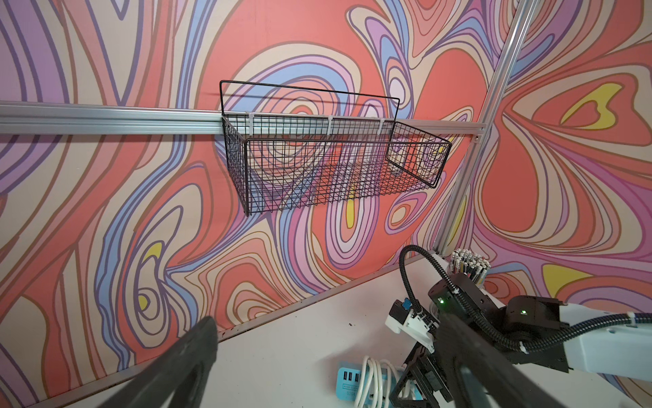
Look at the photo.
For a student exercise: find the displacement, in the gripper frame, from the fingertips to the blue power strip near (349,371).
right 1.7 inches, then down 15.1 inches, then forward 7.5 inches
